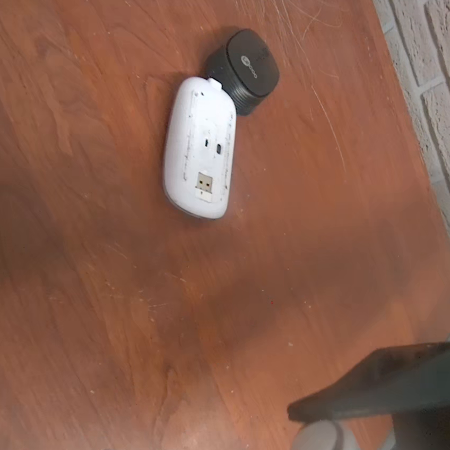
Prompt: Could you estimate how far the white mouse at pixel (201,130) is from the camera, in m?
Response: 0.282 m.

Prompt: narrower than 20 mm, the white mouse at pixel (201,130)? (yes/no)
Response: No.

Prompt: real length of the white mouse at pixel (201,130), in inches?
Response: 4.4 in.

